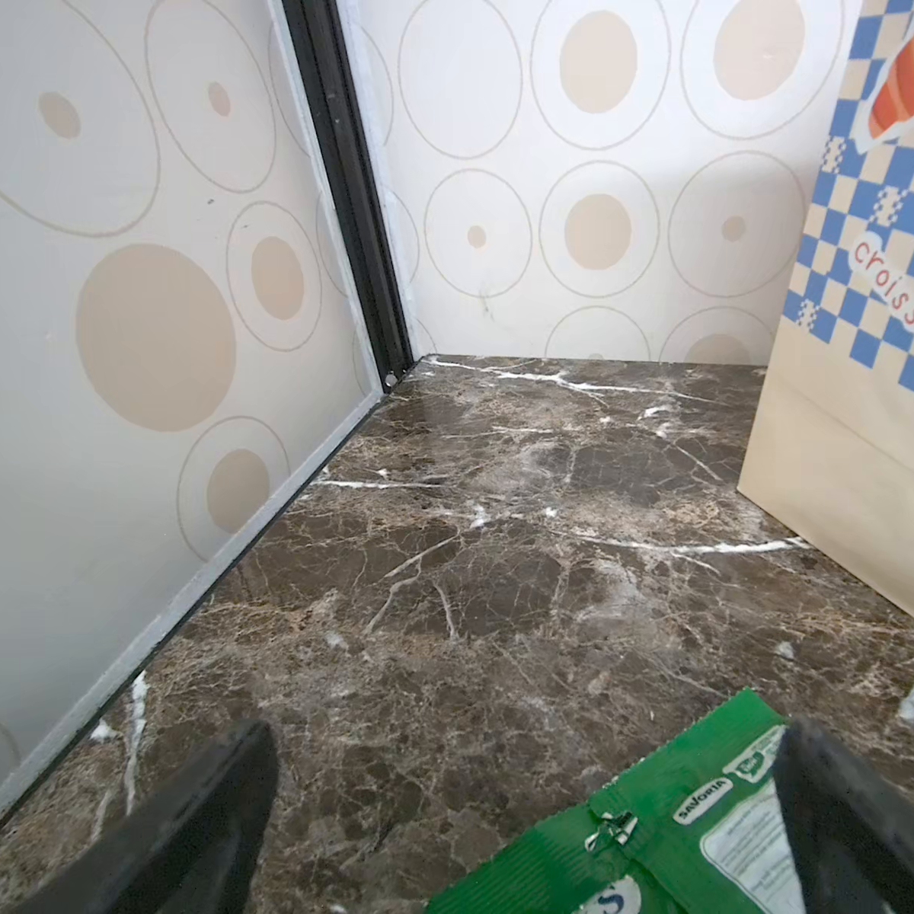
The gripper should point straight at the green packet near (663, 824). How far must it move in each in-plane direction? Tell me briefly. Just 1.7 inches to the right and 3.1 inches down.
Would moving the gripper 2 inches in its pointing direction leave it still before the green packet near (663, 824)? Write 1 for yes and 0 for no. 0
